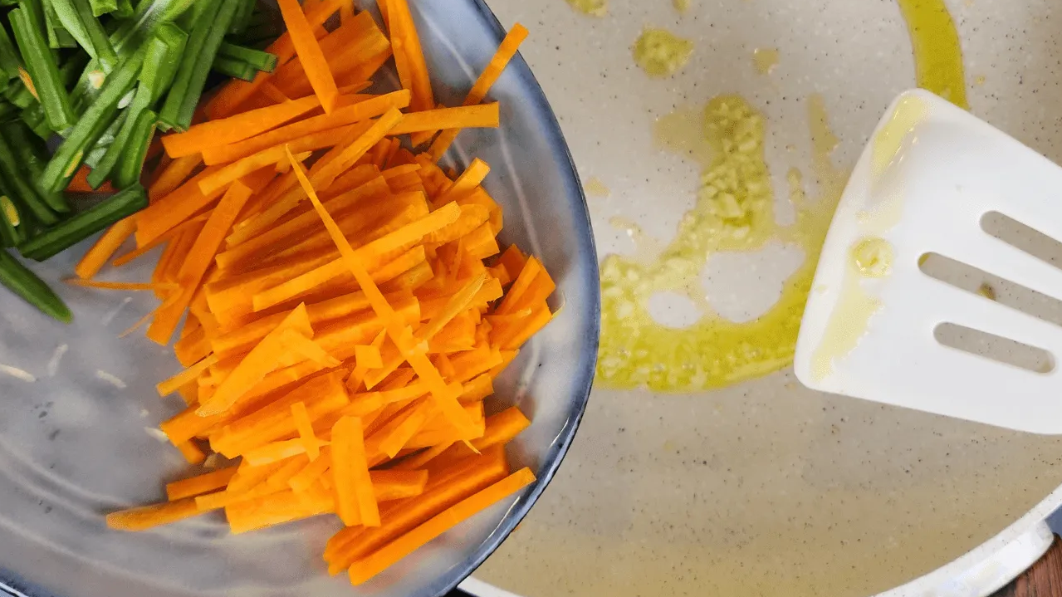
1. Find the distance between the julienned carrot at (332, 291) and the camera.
I'd say 26.0 cm.
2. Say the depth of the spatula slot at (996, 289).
The spatula slot at (996, 289) sits about 35.7 cm away.
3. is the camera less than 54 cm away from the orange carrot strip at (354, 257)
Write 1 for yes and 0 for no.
1
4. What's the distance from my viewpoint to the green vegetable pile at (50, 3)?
25.2 cm from the camera.
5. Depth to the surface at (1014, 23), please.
Approximately 36.4 cm.
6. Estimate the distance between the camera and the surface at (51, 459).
The depth is 28.2 cm.
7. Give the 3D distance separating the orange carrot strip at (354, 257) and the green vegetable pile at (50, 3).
Just about 8.5 cm.
